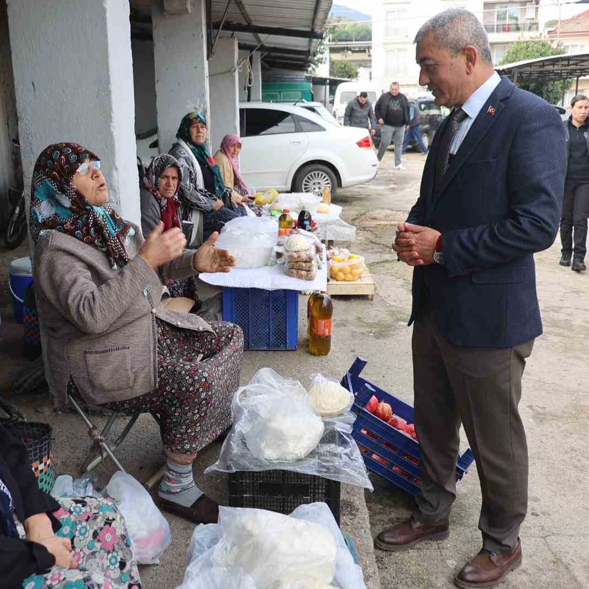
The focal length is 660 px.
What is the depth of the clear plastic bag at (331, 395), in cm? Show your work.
Edge pixels: (308, 395), (353, 396)
True size: about 19.3 cm
Size in pixels = sqrt((353 - 308)^2 + (396 - 395)^2) = 45 px
Depth = focal length * true size / size in pixels = 660 * 19.3 / 45 = 283.1 cm
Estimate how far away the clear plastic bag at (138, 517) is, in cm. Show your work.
Edge pixels: (117, 471), (158, 562)
True size: about 37.2 cm
Size in pixels = sqrt((158 - 117)^2 + (562 - 471)^2) = 100 px
Depth = focal length * true size / size in pixels = 660 * 37.2 / 100 = 245.5 cm
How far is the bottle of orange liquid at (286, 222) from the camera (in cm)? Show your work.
Edge pixels: (285, 208), (284, 236)
True size: about 25.2 cm
Size in pixels = sqrt((285 - 284)^2 + (236 - 208)^2) = 28 px
Depth = focal length * true size / size in pixels = 660 * 25.2 / 28 = 594.0 cm
